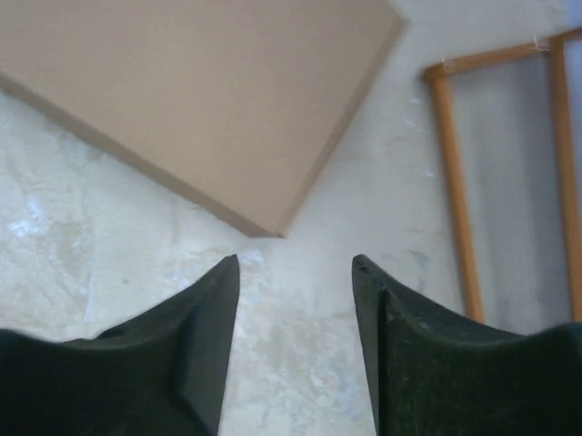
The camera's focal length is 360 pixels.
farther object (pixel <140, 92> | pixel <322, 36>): pixel <322, 36>
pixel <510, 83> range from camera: 37.2 centimetres
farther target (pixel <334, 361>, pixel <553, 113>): pixel <553, 113>
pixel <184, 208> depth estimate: 26.6 centimetres
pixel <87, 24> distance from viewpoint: 17.8 centimetres
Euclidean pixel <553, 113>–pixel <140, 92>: 42.6 centimetres
